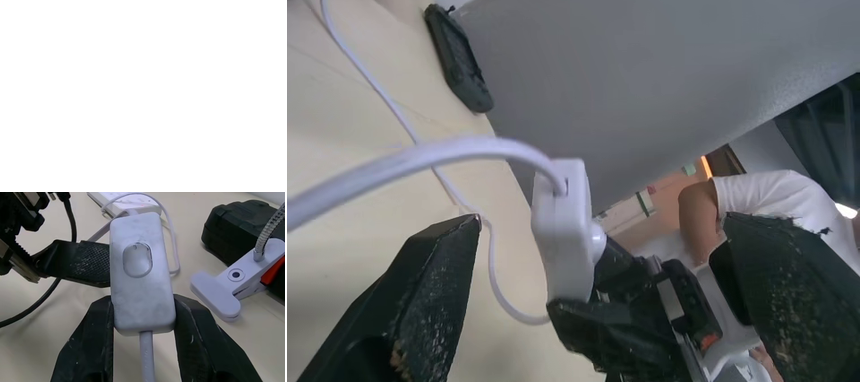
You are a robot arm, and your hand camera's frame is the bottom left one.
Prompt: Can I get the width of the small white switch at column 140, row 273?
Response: The estimated width of the small white switch at column 140, row 273 is 12 millimeters.

